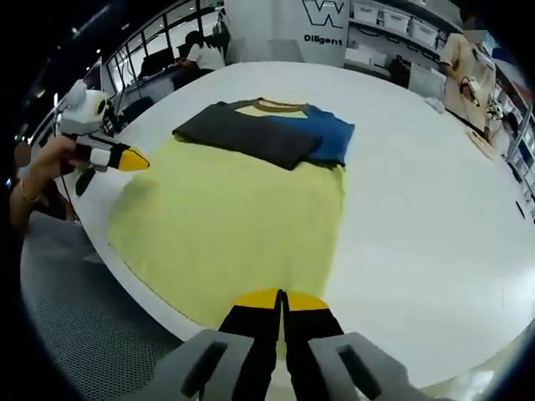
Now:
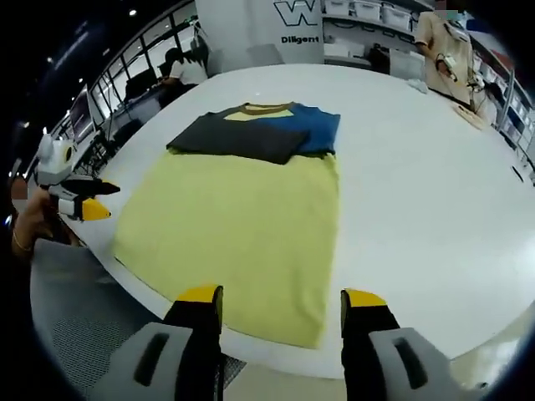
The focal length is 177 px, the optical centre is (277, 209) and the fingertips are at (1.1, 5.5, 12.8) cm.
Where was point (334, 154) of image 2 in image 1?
[344, 166]
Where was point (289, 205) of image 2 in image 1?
[291, 214]
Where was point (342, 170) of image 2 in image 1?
[349, 185]
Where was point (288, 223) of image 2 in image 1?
[288, 233]
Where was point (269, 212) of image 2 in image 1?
[269, 219]
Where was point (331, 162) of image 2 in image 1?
[340, 174]
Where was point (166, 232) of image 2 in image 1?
[162, 222]
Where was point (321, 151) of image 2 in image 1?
[331, 162]
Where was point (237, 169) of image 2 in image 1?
[243, 167]
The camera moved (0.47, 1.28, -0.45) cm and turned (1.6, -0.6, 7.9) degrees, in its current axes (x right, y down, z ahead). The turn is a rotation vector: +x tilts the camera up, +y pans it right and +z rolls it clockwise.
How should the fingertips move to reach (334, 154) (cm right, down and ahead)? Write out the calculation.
Match in image 1: (344, 166)
Lens distortion: small
Corrected for the turn = (344, 166) rotated by (-1.6, 0.6, -7.9) degrees = (339, 162)
Parallax in y = 162 − 154 = 8 px, too small to triangulate
Depth by eye ≈ 23.4 cm
Right of the camera ≈ 8.1 cm
Down from the camera ≈ -7.9 cm
Offset = (right, down, depth) − fingertips = (8.1, -7.9, 23.4) − (1.1, 5.5, 12.8) = (7.0, -13.4, 10.6) cm
Is that point where the fingertips would close? no
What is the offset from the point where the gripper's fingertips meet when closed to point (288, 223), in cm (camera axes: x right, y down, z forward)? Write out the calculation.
Match in image 1: (288, 233)
Lens distortion: small
Corrected for the turn = (288, 233) rotated by (-1.6, 0.6, -7.9) degrees = (293, 236)
Parallax in y = 236 − 223 = 13 px
Pixels from centre = 236 − 209 = 27 px
Depth = (focal length × move down − pixels from centre × move ahead) ÷ parallax = (177 × 1.28 − 27 × (-0.45)) ÷ 13 = (226.56 − (-12.15)) ÷ 13 = 238.71 ÷ 13 = 18.4 cm
Right of the camera = (x − centre x) × depth ÷ focal length = (288 − 277) × 18.4 ÷ 177 = 1.1 cm
Down from the camera = (y − centre y) × depth ÷ focal length = (223 − 209) × 18.4 ÷ 177 = 1.5 cm
Offset = (right, down, depth) − fingertips = (1.1, 1.5, 18.4) − (1.1, 5.5, 12.8) = (0.0, -4.0, 5.6) cm
Is that point where the fingertips would close? no
